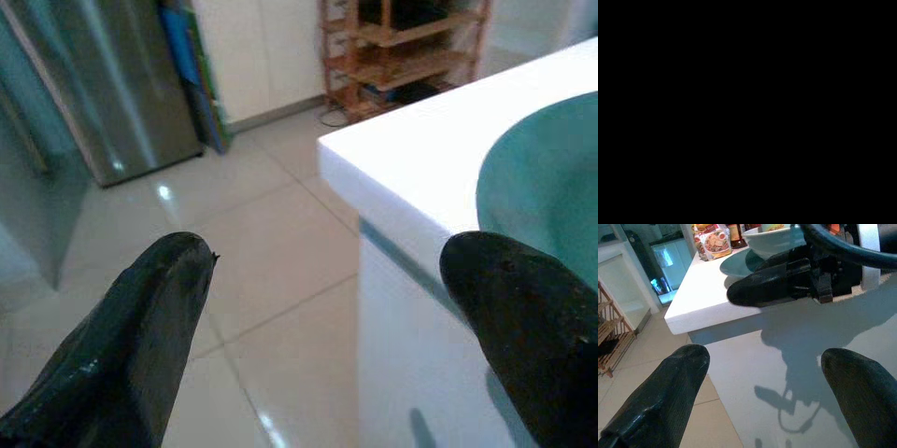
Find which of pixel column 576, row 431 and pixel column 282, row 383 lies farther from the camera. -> pixel column 282, row 383
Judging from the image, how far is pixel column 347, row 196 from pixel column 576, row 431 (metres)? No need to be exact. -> 0.18 meters
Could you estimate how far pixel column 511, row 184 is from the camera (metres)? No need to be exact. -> 0.15 meters
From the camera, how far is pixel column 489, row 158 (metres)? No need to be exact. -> 0.15 meters
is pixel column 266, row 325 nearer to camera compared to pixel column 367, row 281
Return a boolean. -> false
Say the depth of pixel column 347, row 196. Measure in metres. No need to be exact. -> 0.23 meters
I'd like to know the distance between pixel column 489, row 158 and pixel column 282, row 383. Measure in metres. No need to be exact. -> 0.83 meters
